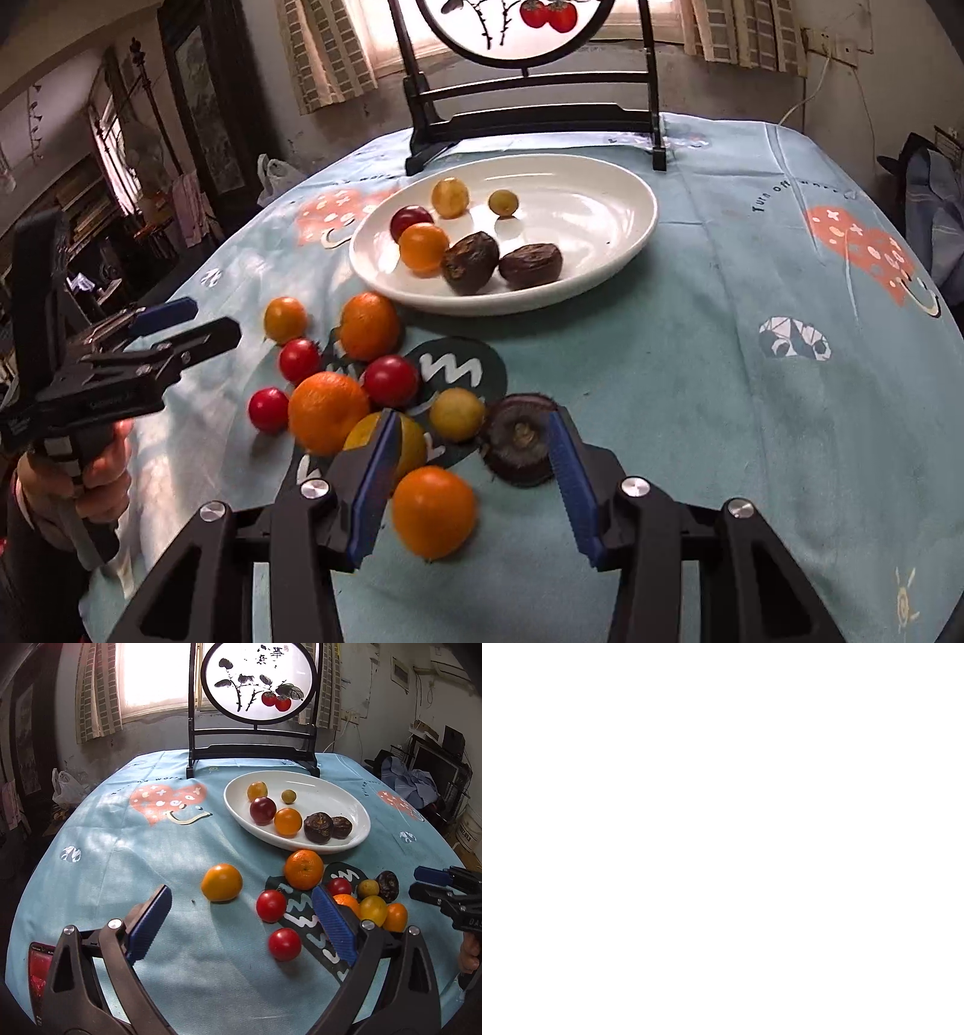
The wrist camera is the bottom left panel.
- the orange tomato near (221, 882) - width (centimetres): 4
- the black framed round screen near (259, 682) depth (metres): 0.36
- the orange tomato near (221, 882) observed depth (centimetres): 17
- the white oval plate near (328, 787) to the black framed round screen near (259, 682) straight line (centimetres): 33
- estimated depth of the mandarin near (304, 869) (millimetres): 183
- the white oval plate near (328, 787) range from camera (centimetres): 37
